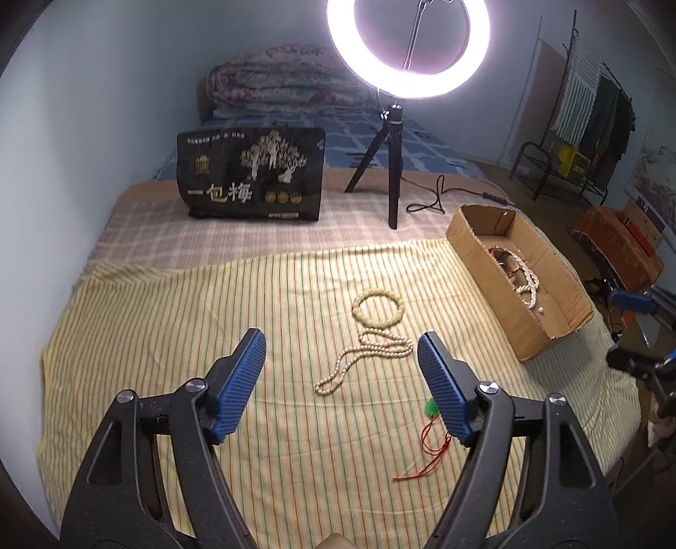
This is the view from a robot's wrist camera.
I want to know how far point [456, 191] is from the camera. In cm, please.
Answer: 56.7 centimetres.
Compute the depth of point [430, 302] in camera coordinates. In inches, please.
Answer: That's 12.8 inches.
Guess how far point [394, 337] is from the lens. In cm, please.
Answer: It's 28.0 centimetres away.
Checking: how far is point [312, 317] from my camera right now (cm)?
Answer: It's about 29.1 centimetres away.
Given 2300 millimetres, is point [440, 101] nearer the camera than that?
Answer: Yes.
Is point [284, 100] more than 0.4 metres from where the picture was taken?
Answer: Yes.
